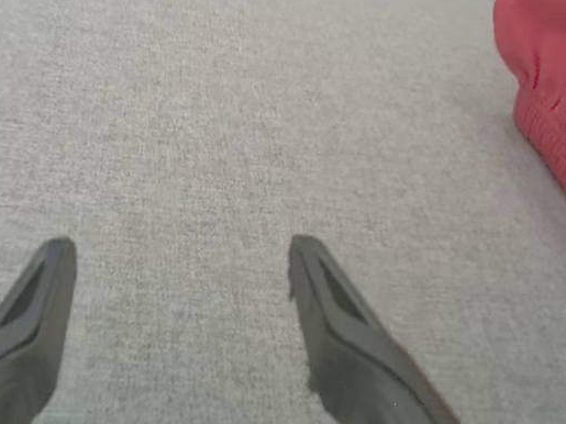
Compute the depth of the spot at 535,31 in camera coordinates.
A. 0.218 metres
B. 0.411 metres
A.
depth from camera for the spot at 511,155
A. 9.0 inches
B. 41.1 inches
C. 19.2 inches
A.
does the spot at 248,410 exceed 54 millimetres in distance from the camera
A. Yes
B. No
A.
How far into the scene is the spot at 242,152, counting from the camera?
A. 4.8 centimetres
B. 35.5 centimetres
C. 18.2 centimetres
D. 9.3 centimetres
C.
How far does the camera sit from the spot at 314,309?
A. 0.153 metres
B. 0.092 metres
B.
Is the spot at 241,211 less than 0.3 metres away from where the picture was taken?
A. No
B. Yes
B.
